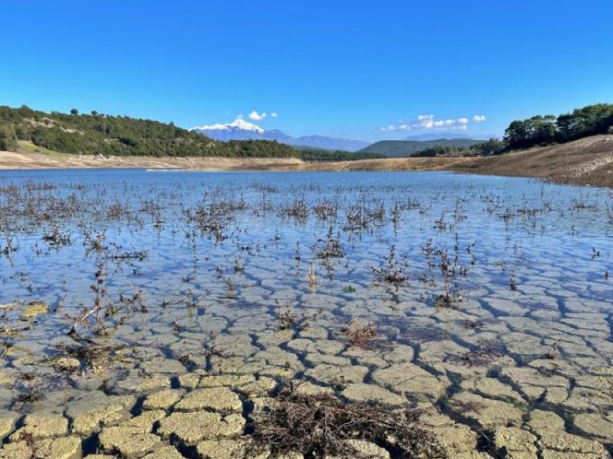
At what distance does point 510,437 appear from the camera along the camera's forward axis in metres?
4.61

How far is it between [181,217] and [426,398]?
1743cm

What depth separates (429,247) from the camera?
540 inches

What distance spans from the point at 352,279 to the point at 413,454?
635 centimetres

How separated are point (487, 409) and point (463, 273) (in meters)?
5.94

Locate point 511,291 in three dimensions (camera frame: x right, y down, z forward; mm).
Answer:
(4051, 1231, 9409)

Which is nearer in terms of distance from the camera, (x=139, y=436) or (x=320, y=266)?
(x=139, y=436)

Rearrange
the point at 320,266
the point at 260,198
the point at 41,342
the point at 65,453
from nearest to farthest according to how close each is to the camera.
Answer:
the point at 65,453 → the point at 41,342 → the point at 320,266 → the point at 260,198

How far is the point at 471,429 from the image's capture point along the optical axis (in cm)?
477

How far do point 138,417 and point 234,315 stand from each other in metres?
3.30

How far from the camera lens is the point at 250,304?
8.98 m

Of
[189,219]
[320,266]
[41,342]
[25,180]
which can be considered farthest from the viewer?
[25,180]

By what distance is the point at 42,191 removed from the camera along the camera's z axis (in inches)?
1441

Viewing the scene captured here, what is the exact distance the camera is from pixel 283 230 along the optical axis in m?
17.8

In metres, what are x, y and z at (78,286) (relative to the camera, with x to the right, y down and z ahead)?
(-4.85, 1.21, 10.38)

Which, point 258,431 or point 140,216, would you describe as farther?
point 140,216

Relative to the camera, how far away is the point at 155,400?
5.54 m

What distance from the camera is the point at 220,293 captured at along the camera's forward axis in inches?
382

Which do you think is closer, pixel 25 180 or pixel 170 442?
pixel 170 442

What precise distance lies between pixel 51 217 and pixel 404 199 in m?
18.9

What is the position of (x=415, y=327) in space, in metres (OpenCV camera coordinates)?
(1.75, 1.57, 7.64)

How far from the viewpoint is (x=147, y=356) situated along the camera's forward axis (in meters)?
6.77

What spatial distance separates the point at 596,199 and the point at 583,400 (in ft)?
78.4
